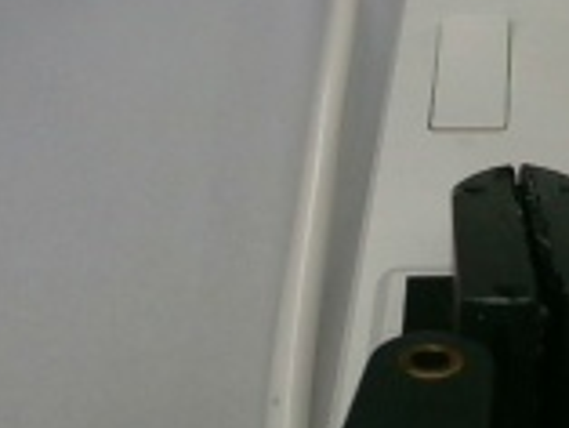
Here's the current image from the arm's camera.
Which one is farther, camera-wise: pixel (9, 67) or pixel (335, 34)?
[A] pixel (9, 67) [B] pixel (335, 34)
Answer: [A]
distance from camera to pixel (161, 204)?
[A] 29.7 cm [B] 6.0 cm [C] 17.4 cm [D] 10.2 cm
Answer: [C]
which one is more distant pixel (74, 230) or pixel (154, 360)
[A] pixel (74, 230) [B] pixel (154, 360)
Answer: [A]
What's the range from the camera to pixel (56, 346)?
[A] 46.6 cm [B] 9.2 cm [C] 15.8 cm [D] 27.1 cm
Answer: [C]
